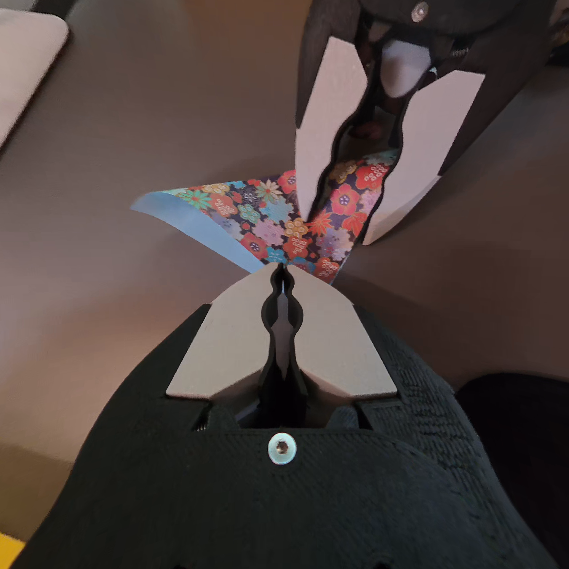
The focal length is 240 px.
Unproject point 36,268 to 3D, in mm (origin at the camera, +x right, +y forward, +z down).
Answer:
(-192, 185, -13)

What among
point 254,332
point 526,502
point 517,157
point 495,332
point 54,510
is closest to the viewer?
point 54,510

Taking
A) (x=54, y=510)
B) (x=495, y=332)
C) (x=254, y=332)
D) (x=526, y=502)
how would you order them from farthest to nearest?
(x=495, y=332) > (x=526, y=502) > (x=254, y=332) > (x=54, y=510)

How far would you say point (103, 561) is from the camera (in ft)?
0.120

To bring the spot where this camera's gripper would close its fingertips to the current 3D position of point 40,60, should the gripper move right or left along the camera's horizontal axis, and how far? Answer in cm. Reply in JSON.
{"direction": "left", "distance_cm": 23.3}

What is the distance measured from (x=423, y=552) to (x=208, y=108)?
270 millimetres

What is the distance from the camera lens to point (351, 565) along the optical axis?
0.036 meters

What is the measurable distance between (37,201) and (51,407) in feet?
0.535

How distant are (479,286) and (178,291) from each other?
0.665ft

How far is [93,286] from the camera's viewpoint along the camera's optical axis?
0.582ft

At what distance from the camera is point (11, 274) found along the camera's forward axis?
18.5cm

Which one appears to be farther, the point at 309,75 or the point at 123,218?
the point at 123,218

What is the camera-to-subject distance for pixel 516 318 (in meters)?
0.148

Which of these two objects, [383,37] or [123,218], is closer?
[383,37]

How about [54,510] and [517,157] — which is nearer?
[54,510]

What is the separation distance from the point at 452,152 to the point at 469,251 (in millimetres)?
73

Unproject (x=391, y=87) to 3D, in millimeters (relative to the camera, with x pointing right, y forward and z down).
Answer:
(60, 134, -110)

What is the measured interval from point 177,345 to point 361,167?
149 mm

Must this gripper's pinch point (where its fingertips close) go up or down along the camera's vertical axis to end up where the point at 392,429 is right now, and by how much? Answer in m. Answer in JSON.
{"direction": "down", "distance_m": 0.044}

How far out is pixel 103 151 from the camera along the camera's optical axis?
205mm

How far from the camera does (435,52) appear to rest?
0.106 m

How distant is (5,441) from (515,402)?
30.9 cm

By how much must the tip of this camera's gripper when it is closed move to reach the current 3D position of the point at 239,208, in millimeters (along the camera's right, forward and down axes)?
(-30, 19, -42)

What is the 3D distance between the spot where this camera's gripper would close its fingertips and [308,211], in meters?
0.046

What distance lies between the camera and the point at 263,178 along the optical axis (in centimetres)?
18.4

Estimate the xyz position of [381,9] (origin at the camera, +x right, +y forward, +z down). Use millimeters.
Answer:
(42, 103, -118)

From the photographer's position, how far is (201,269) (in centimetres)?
17.4
